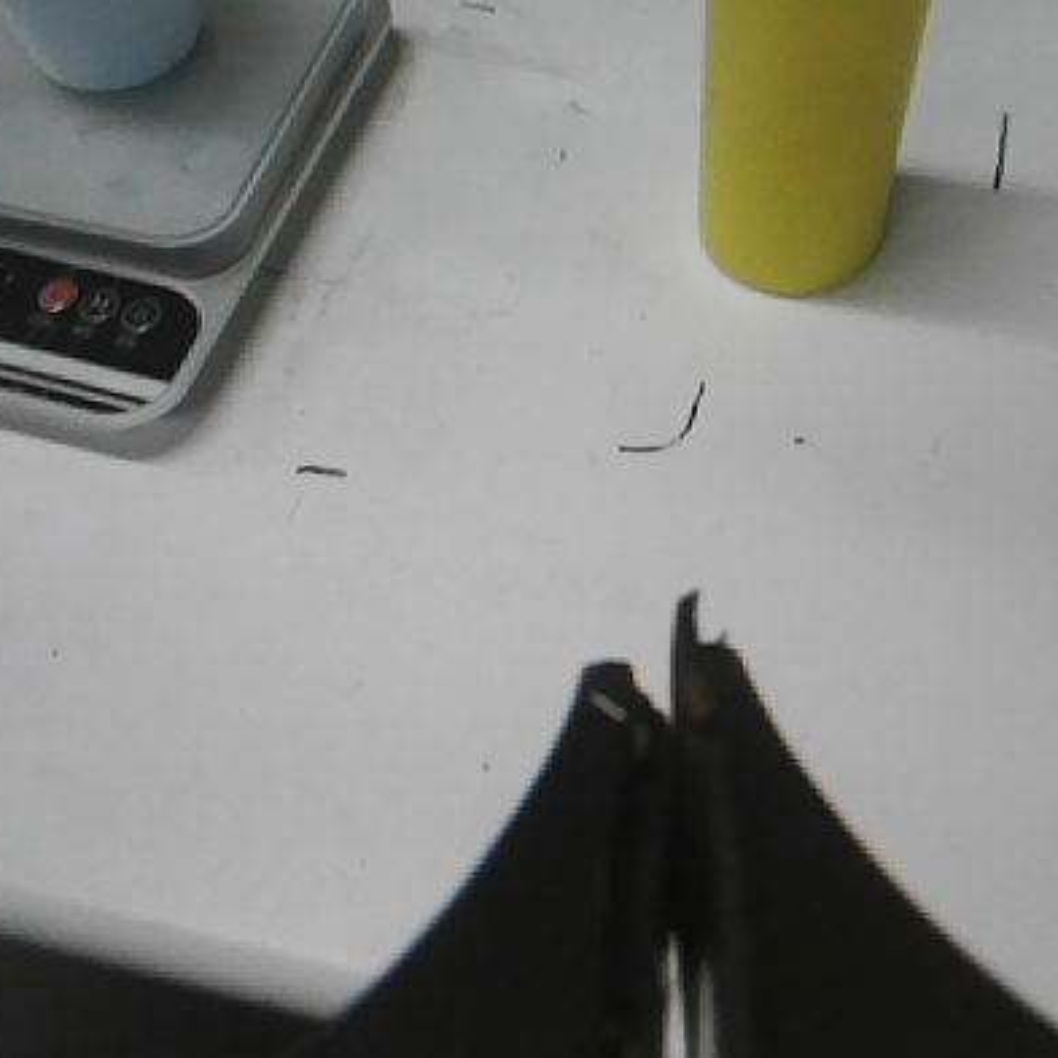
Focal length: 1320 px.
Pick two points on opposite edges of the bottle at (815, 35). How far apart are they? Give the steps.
Actual span ~ 5.8 cm
Opposite edges: (706, 31), (918, 40)
Apparent span = sqrt((918 - 706)**2 + (40 - 31)**2) = 212 px
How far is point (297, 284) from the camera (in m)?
0.45
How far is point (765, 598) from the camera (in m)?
0.38
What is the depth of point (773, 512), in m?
0.40
